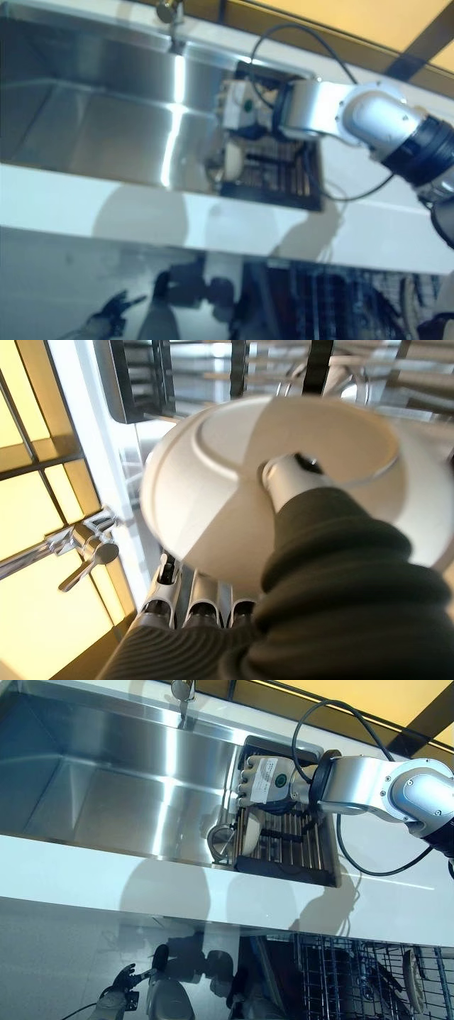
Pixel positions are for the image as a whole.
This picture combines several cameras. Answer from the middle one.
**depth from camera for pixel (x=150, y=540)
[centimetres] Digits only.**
45.0

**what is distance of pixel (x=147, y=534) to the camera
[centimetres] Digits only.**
44.1

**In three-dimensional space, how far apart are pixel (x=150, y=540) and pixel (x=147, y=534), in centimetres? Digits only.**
1.7

